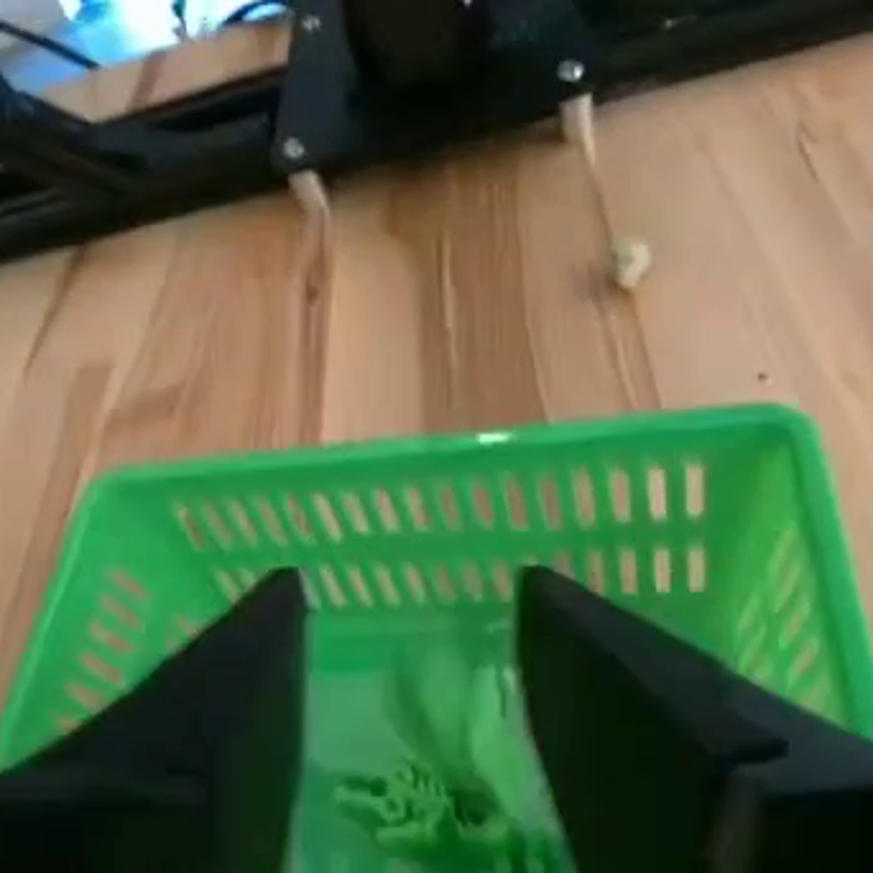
**Question:** Distance, please: fingertips to the green basket at [672, 506]. Use cm. Round it. Leave out the unit.
**Answer:** 8

